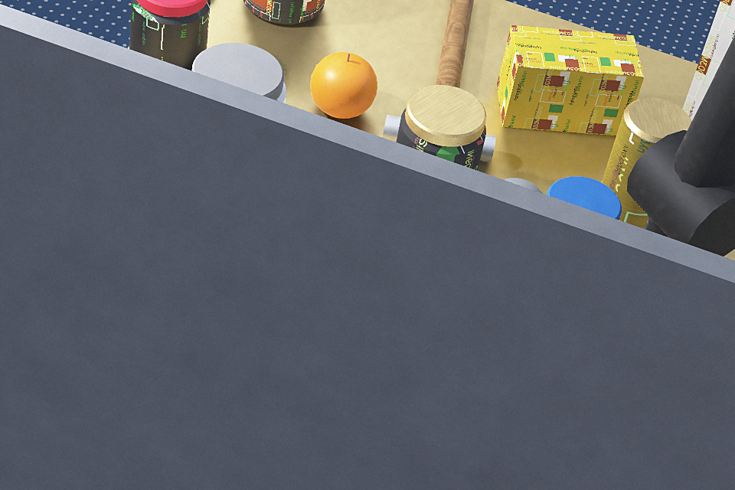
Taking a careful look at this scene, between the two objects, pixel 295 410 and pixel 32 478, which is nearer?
pixel 295 410

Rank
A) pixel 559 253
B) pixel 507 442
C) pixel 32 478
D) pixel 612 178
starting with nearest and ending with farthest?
1. pixel 559 253
2. pixel 507 442
3. pixel 32 478
4. pixel 612 178

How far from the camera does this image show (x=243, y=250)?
3.772 ft

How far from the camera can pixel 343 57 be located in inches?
62.96

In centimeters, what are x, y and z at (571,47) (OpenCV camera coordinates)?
(20.5, -19.8, 162.8)

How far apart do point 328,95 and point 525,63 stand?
0.646ft

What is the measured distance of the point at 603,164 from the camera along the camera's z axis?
64.21 inches

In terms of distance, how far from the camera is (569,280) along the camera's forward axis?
1.058m

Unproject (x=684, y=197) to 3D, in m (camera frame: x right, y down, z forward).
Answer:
(0.253, -0.038, 1.294)

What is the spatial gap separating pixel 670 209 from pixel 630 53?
37.0 cm

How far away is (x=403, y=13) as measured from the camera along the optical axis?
176.6cm

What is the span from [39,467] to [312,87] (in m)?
0.459

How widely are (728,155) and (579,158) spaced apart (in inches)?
14.66

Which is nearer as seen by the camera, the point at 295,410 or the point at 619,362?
the point at 619,362

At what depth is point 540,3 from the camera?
3328 millimetres

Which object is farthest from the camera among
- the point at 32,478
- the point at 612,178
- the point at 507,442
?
the point at 612,178

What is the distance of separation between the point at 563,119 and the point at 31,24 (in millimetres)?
696

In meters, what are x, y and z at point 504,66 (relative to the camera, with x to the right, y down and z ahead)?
(0.141, -0.182, 1.660)

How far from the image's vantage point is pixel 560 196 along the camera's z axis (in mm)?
1412

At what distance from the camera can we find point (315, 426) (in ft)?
4.094

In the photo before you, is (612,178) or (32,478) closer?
(32,478)

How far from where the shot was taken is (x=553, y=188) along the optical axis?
4.653ft

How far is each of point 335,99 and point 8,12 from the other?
0.530 m
